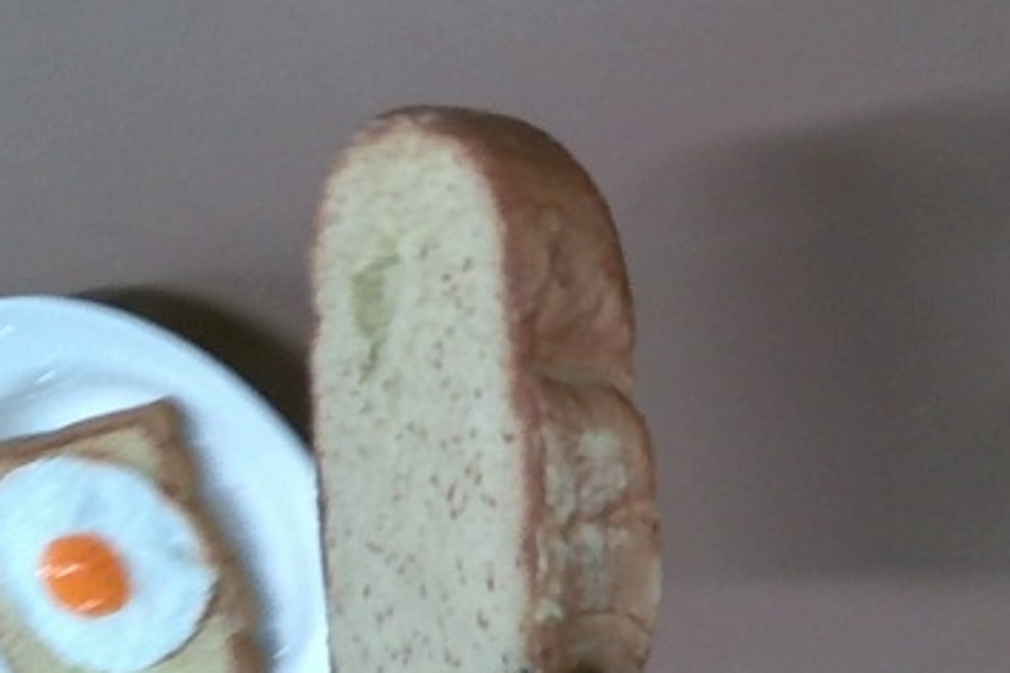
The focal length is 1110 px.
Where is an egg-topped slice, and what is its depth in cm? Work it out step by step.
Pixel: (104, 568)
Edges: (9, 473), (180, 645)
Size in pixels = sqrt((180 - 9)^2 + (645 - 473)^2) = 243 px
Real size ≈ 9.1 cm
Depth = focal length * real size / size in pixels = 1110 * 9.1 / 243 = 41.6 cm
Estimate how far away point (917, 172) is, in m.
0.33
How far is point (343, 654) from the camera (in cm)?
18.4
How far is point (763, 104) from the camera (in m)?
0.33
